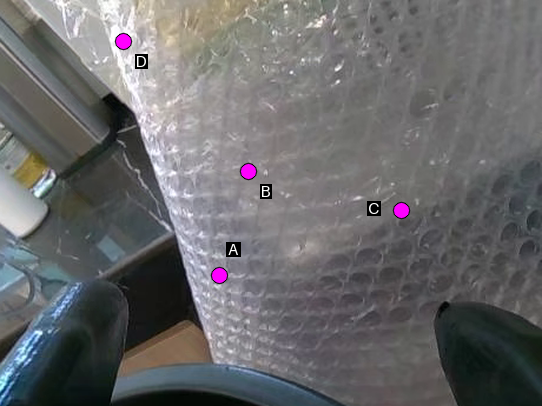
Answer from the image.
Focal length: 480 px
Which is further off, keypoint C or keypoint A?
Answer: Keypoint A.
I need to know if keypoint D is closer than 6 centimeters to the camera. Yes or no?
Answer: No.
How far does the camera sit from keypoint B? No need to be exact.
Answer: 15 centimeters.
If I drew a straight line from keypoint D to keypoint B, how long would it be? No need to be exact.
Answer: 5 centimeters.
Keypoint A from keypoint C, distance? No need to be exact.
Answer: 7 centimeters.
